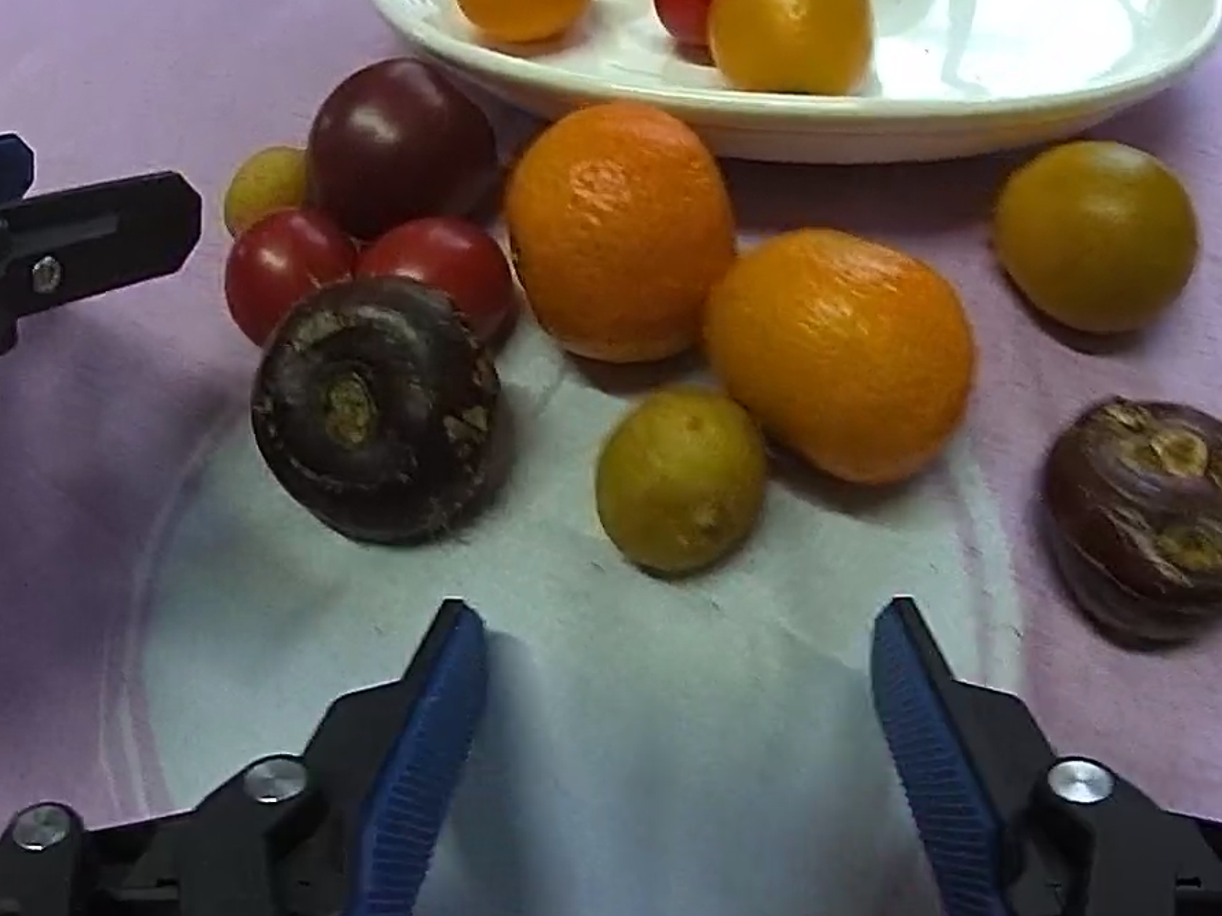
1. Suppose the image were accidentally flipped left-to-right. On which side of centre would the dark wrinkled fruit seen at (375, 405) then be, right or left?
Right
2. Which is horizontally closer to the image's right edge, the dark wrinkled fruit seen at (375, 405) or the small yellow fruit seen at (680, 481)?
The small yellow fruit
